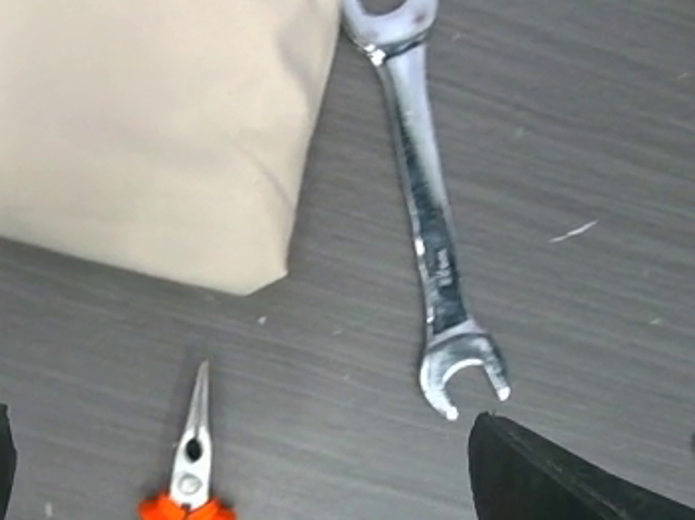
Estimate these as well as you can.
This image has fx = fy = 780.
- I need to center on the pliers at <185, 503>. Shift left or right?
= left
- What's the along-axis gap between the gripper tips and the wrench at <394, 36> in cm? Just the number.
= 26.3
- Need the left-right offset of the wrench at <394, 36> wrt the fingertips. I need it in cm. Just the number. Positive means right.
= +6.9
- How far must I push the gripper forward so the fingertips line up with the pliers at <185, 503> in cm? Just the number.
= 8.8
